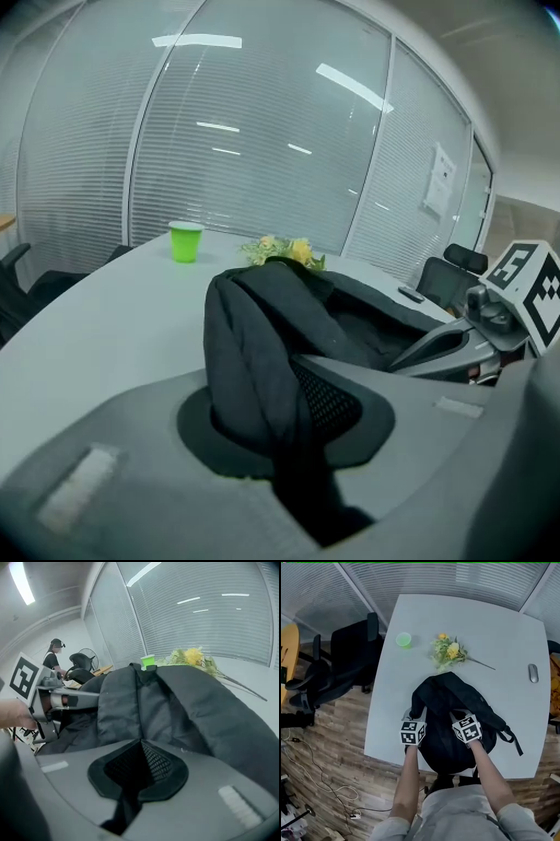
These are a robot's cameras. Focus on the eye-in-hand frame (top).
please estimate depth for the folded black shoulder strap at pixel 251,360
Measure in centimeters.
9.2 centimeters
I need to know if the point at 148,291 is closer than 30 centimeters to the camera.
Yes
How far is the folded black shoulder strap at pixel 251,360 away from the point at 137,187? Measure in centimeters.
85.3 centimeters
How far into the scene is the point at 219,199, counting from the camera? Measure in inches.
24.8 inches
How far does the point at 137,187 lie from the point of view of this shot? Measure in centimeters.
51.5 centimeters
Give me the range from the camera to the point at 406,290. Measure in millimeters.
523 millimeters
